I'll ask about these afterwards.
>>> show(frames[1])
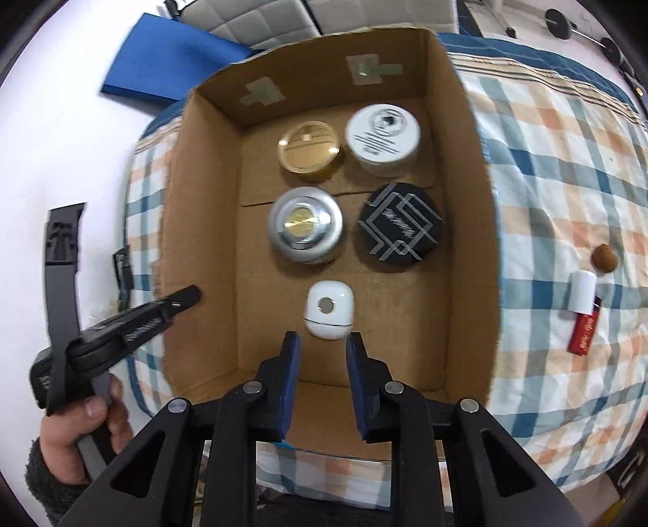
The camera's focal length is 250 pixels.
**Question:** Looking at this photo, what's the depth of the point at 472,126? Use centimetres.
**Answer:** 11.6

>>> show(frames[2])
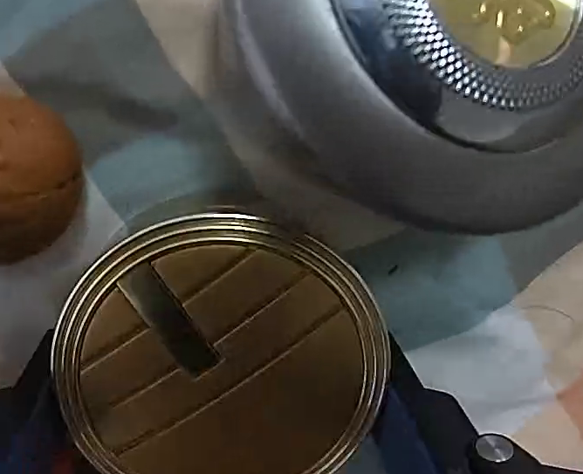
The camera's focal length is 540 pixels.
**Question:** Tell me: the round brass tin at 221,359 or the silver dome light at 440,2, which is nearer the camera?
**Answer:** silver dome light

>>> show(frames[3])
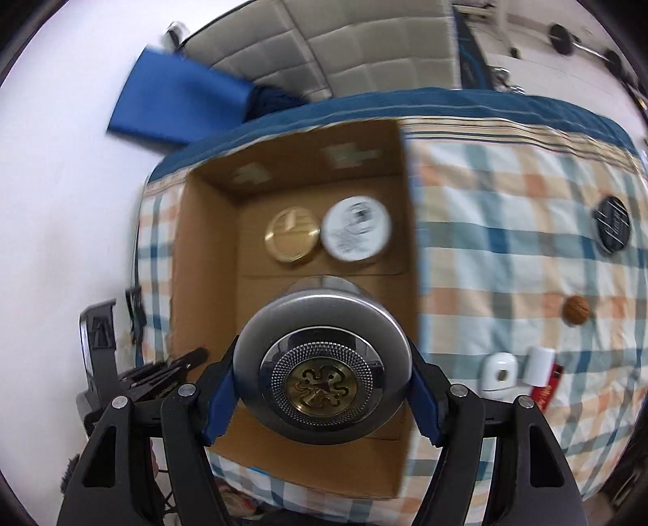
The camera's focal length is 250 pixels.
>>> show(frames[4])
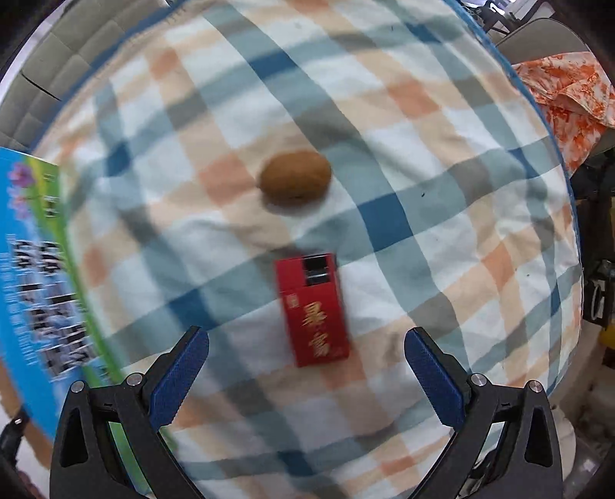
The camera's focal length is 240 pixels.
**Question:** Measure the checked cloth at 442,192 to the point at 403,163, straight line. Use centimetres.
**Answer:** 3.4

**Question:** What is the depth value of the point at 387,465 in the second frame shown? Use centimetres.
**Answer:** 10.0

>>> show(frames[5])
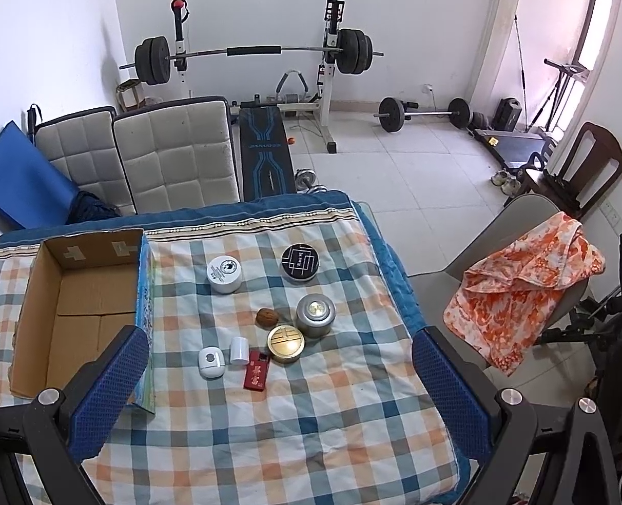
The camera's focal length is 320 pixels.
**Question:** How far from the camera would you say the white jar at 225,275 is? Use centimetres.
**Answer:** 60.5

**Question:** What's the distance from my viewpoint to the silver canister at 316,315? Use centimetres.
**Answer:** 55.7

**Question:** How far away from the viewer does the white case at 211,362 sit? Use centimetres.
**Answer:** 51.4

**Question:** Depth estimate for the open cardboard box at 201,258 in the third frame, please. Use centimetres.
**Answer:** 29.9

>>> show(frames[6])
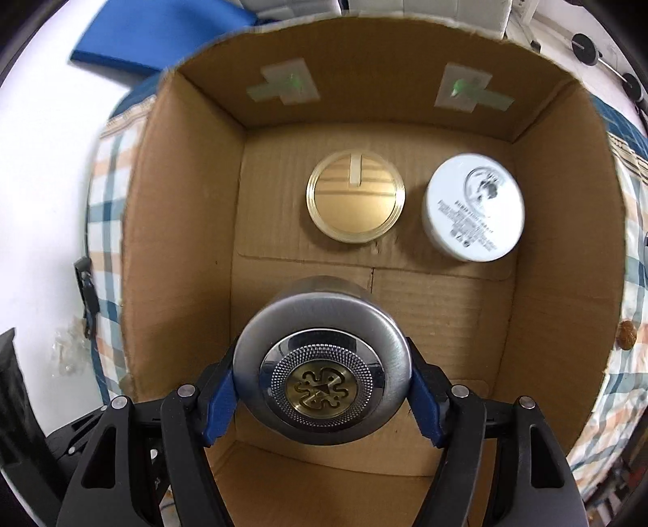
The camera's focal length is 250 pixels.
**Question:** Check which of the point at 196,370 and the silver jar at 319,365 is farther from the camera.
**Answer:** point at 196,370

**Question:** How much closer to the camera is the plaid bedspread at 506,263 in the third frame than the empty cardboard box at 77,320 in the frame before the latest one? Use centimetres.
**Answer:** 28.2

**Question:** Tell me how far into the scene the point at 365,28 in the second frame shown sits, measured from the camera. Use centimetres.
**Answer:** 6.1

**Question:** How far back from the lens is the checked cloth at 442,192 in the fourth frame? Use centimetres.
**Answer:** 13.5

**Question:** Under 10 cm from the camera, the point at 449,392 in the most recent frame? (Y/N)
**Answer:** Y

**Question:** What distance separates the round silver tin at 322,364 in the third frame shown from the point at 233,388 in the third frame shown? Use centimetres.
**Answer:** 3.8

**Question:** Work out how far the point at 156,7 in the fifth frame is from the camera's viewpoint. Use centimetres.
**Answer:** 148.3

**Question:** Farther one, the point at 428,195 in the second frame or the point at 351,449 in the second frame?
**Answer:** point at 351,449 in the second frame

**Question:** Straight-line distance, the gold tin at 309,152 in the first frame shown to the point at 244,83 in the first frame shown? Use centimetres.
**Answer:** 11.6

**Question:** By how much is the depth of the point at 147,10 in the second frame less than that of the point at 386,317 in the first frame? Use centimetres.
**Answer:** 14.1

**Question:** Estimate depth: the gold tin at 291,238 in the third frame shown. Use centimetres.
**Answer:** 30.1

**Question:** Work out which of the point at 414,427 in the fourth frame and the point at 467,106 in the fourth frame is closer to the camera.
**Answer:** point at 467,106 in the fourth frame

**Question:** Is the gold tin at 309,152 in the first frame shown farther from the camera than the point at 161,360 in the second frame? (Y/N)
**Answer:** Y

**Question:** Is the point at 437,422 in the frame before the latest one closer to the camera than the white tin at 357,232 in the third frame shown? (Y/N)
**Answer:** N

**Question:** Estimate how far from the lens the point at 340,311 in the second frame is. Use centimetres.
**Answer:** 9.6

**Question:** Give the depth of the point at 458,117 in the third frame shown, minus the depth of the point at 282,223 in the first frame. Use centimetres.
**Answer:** 4.1

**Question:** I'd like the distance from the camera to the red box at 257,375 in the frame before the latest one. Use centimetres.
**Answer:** 52.1

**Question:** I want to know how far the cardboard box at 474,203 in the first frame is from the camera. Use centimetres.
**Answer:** 14.0

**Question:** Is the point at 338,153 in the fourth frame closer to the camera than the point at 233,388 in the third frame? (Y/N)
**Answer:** N

